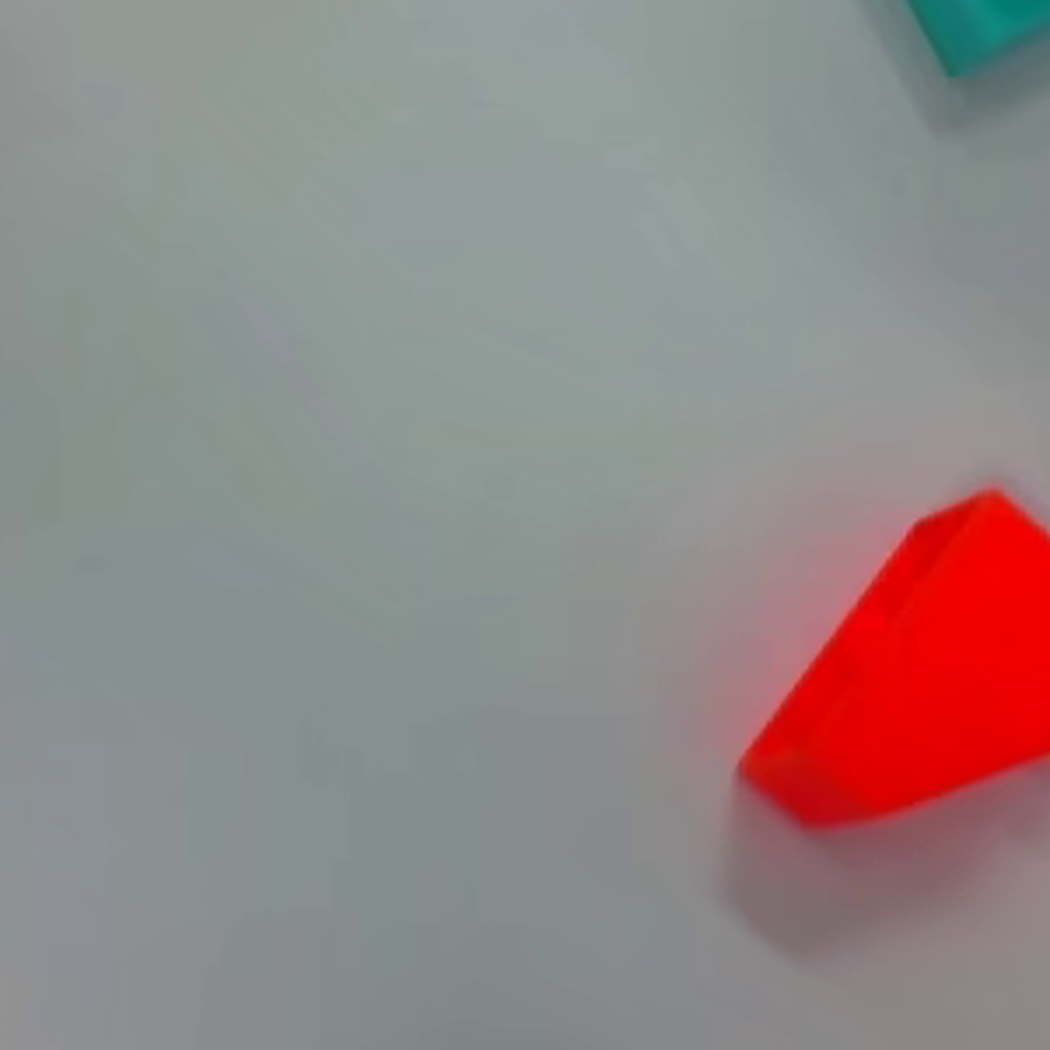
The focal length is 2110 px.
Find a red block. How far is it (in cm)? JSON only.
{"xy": [964, 670], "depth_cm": 18.8}
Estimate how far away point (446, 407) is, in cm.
19.7
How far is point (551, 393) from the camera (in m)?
0.20
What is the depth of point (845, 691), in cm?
18.7
